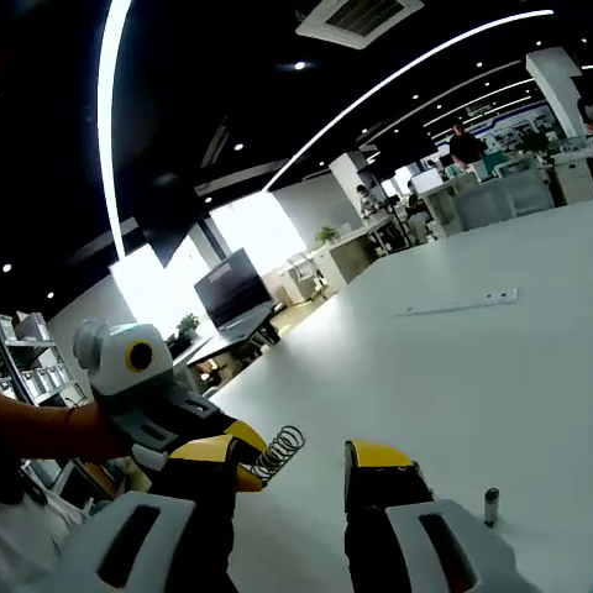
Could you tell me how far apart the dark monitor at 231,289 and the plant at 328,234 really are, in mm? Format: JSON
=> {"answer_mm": 3835}
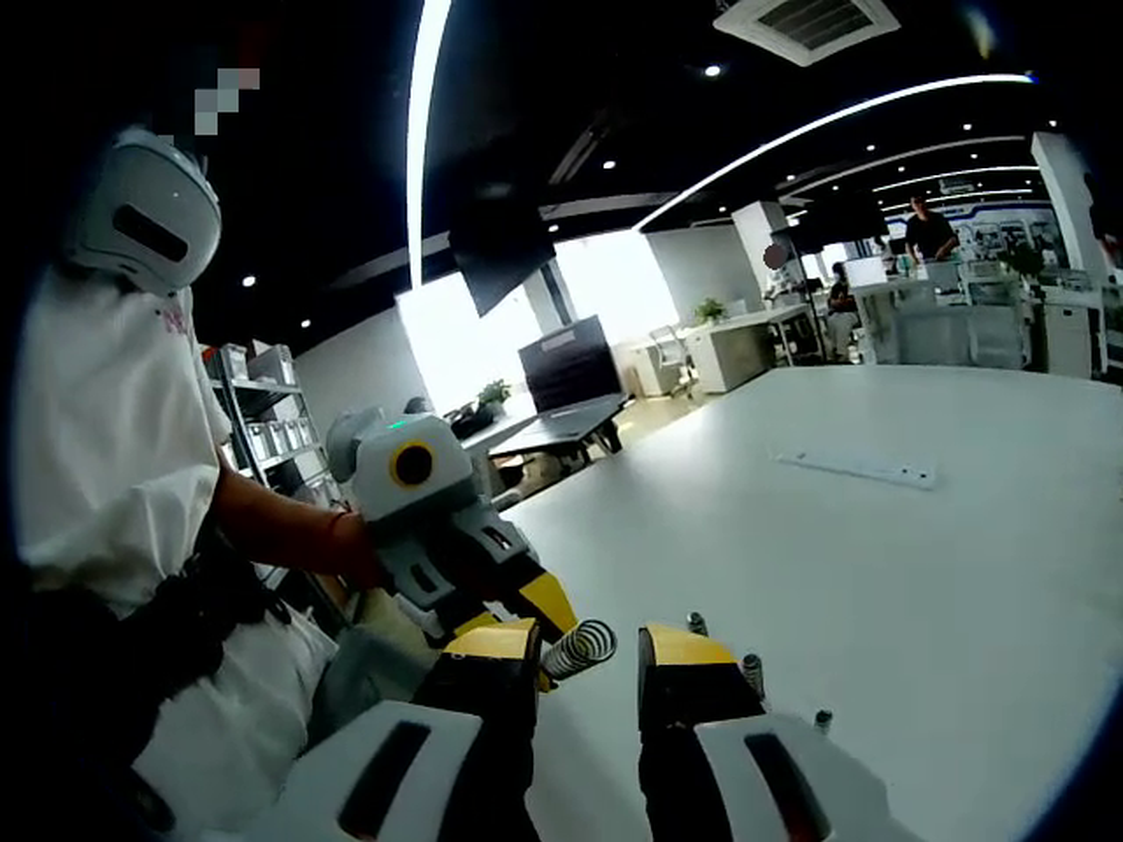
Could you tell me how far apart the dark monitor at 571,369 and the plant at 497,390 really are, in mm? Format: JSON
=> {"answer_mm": 2363}
